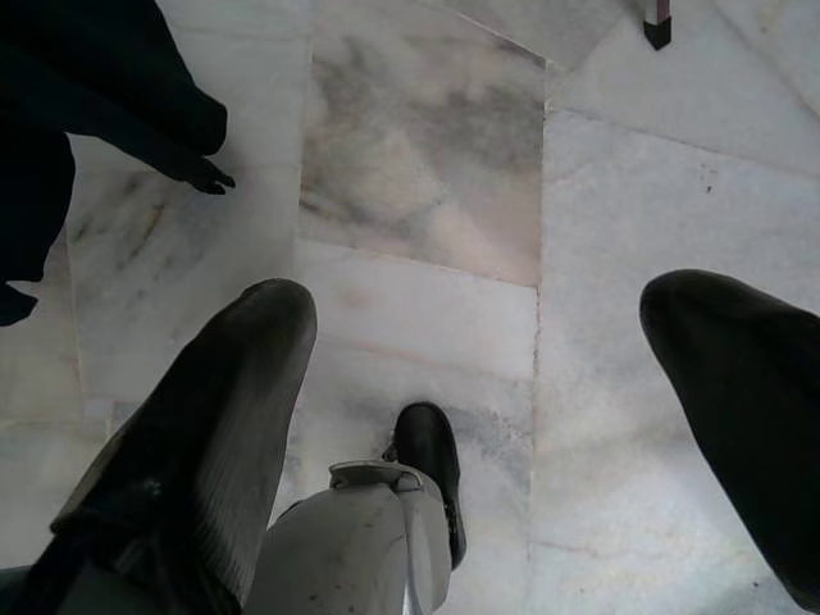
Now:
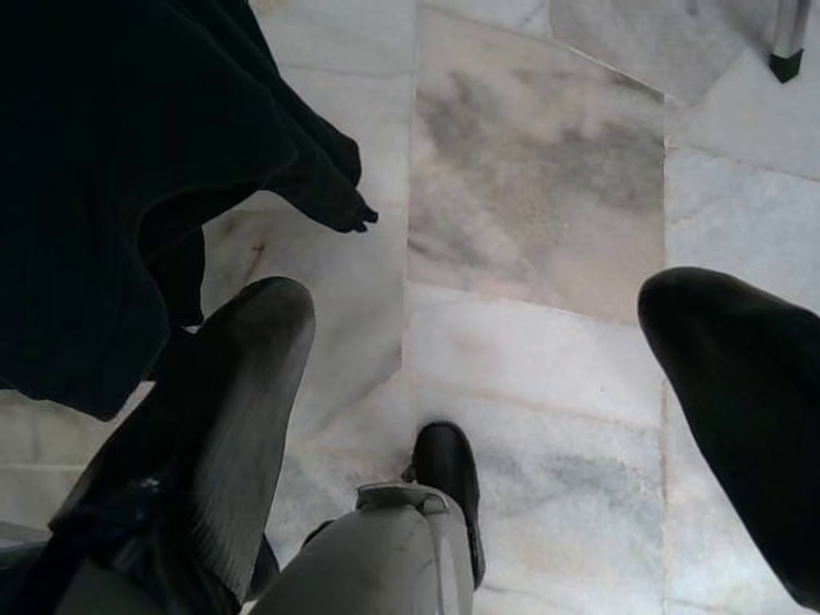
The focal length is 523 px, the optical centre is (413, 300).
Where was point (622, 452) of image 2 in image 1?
[495, 403]
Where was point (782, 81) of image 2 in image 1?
[656, 48]
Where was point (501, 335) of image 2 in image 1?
[384, 290]
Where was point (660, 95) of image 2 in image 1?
[542, 60]
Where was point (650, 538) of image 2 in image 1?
[519, 485]
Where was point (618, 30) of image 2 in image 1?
out of view
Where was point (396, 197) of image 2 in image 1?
[290, 158]
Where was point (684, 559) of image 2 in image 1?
[550, 503]
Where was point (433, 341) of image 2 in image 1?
[320, 296]
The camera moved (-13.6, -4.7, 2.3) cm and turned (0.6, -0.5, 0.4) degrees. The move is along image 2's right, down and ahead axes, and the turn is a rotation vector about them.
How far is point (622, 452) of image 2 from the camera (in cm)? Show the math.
Match in image 1: (495, 403)
Lens distortion: small
With the camera's turn undone = (495, 403) rotated by (-0.6, 0.5, -0.4) degrees = (501, 408)
Shift in x = 501 - 622 = -121 px
Pixels from centre = 501 - 413 = 88 px
Depth = (focal length · move right - pixels from centre · move ahead) / shift = (523 · (-13.6) - 88 · 2.3) / (-121) = (-7112.8 - 202.4) / (-121) = -7315.2 / (-121) = 60.5 cm
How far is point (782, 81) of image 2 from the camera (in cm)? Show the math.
Match in image 1: (656, 48)
Lens distortion: small
With the camera's turn undone = (656, 48) rotated by (-0.6, 0.5, -0.4) degrees = (659, 52)
Shift in x = 659 - 782 = -123 px
Pixels from centre = 659 - 413 = 246 px
Depth = (focal length · move right - pixels from centre · move ahead) / shift = (523 · (-13.6) - 246 · 2.3) / (-123) = (-7112.8 - 565.8) / (-123) = -7678.6 / (-123) = 62.4 cm
